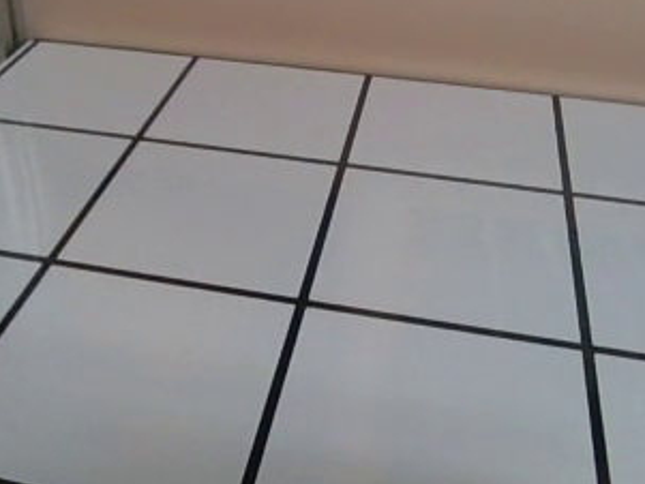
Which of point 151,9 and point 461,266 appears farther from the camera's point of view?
point 151,9

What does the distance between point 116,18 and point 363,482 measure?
361mm

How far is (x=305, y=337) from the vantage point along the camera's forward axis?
0.978 feet

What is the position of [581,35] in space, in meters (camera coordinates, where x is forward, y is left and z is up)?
(0.472, -0.141, 0.114)

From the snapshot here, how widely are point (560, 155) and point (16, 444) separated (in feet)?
0.92

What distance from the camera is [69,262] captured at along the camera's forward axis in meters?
0.33

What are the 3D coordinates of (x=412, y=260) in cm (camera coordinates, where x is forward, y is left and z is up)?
(33.8, -3.5, -0.7)

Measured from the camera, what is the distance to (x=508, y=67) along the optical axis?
0.49 m

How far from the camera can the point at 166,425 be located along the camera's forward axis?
262 millimetres

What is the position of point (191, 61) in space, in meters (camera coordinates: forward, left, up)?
(0.481, 0.076, 0.105)

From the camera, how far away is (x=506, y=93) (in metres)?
0.46

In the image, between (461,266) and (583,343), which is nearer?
(583,343)

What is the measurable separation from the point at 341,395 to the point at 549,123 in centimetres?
22.3

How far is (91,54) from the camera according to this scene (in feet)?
1.59

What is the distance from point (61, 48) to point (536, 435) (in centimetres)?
35.9

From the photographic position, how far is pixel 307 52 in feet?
1.65

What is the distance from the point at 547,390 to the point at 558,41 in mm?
255

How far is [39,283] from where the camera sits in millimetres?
314

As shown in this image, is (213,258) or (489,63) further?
(489,63)

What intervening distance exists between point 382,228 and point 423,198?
31 millimetres

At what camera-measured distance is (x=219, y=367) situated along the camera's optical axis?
284mm

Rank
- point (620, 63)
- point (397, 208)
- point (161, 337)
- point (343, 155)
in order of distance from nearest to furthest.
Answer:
point (161, 337)
point (397, 208)
point (343, 155)
point (620, 63)

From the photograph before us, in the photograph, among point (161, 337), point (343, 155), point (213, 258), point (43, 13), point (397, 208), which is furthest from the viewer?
point (43, 13)
